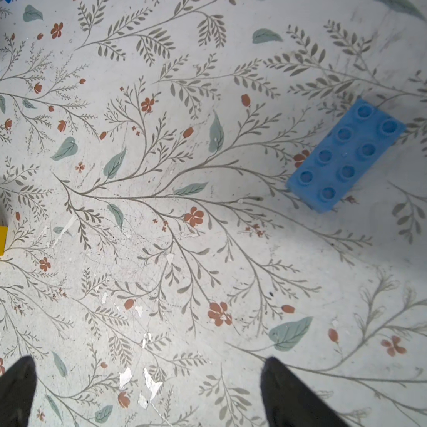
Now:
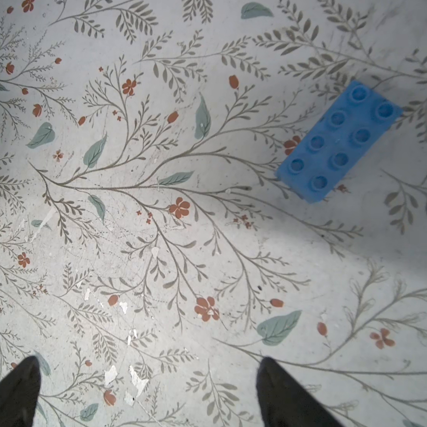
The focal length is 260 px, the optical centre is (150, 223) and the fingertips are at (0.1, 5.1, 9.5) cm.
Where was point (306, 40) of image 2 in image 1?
[314, 62]
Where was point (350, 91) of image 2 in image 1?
[356, 109]
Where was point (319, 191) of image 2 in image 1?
[327, 202]
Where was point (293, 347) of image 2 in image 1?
[304, 352]
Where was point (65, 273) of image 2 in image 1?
[83, 277]
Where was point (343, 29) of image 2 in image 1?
[349, 52]
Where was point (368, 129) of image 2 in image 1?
[373, 144]
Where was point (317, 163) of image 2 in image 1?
[326, 175]
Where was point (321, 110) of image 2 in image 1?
[328, 126]
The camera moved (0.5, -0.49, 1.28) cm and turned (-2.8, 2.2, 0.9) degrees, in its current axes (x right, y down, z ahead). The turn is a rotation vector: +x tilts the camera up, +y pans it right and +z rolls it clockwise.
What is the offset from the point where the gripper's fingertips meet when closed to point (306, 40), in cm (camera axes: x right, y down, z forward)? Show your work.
Match in image 1: (314, 62)
Lens distortion: small
With the camera's turn undone = (314, 62) rotated by (2.8, -2.2, -0.9) degrees = (303, 45)
Disparity in y = 45 − 40 = 5 px, too small to triangulate
Estimated depth ≈ 18.0 cm
Right of the camera ≈ 10.9 cm
Down from the camera ≈ -11.9 cm
Offset = (right, down, depth) − fingertips = (10.9, -11.9, 18.0) − (0.1, 5.1, 9.5) = (10.8, -17.0, 8.5) cm
Would the fingertips close on that exact spot? no
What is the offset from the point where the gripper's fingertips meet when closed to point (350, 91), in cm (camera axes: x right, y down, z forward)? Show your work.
Match in image 1: (356, 109)
Lens distortion: small
With the camera's turn undone = (356, 109) rotated by (2.8, -2.2, -0.9) degrees = (343, 94)
Disparity in x = 343 − 350 = -7 px, too small to triangulate
Estimated depth ≈ 15.2 cm
Right of the camera ≈ 11.8 cm
Down from the camera ≈ -7.2 cm
Offset = (right, down, depth) − fingertips = (11.8, -7.2, 15.2) − (0.1, 5.1, 9.5) = (11.7, -12.3, 5.7) cm
Would the fingertips close on that exact spot? no
